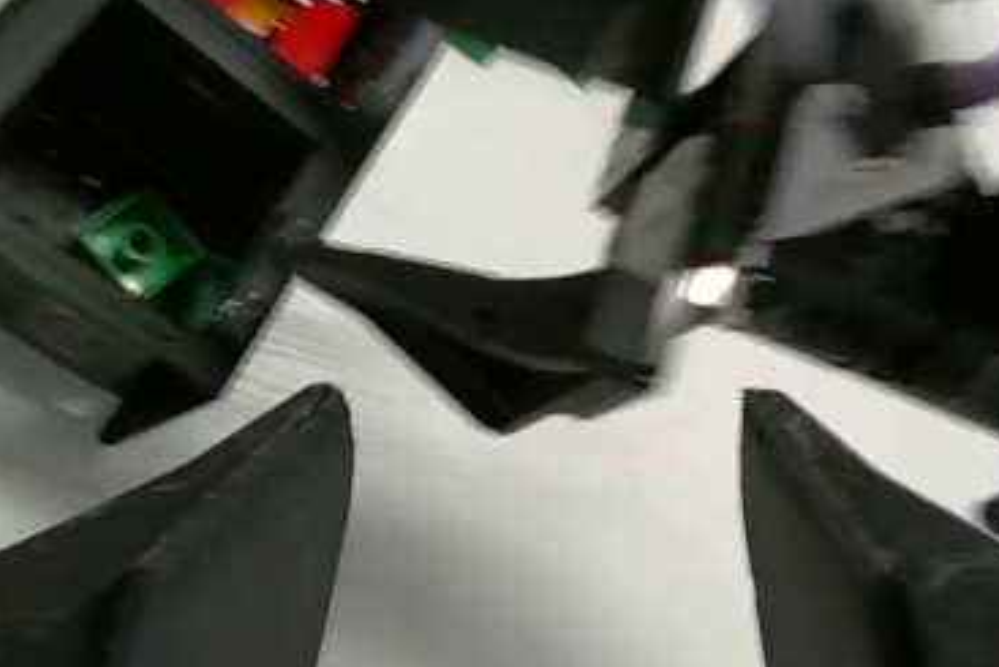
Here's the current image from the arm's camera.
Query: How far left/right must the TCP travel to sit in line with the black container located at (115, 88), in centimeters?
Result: left: 15.3cm
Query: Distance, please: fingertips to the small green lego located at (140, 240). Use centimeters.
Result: 28.9cm
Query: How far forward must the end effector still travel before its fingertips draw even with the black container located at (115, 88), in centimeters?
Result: 19.6cm
